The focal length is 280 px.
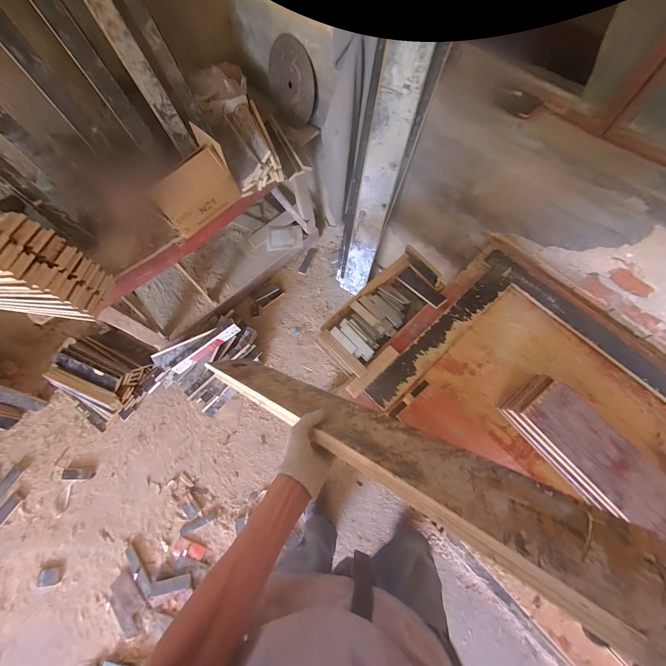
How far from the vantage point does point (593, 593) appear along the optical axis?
0.752 ft

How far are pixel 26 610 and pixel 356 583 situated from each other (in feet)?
5.538

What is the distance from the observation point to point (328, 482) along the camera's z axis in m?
1.350

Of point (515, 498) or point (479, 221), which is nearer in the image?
point (515, 498)

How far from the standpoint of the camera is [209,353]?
141.9 centimetres

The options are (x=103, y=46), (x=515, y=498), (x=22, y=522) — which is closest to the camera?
(x=515, y=498)

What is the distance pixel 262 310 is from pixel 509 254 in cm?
127.3

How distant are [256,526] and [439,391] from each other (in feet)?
1.950

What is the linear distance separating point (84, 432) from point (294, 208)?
62.59 inches

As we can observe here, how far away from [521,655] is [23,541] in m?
2.154

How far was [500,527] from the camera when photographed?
0.291 m

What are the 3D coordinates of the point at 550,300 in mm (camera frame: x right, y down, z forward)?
(696, -103, 897)

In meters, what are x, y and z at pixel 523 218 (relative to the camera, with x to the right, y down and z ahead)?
(0.583, -0.349, 0.855)

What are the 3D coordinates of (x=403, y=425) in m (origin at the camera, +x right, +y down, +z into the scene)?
(0.131, 0.172, 0.517)

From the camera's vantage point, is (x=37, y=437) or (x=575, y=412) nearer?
(x=575, y=412)

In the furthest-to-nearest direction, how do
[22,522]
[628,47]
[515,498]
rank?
[22,522] > [628,47] > [515,498]

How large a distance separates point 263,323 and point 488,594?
1.646 metres

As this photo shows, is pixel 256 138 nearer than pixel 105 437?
Yes

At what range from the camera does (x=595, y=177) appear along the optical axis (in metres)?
0.683

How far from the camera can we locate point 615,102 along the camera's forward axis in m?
0.627

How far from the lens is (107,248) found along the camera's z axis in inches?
41.69

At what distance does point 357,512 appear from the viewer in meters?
1.308

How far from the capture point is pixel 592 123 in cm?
67.5
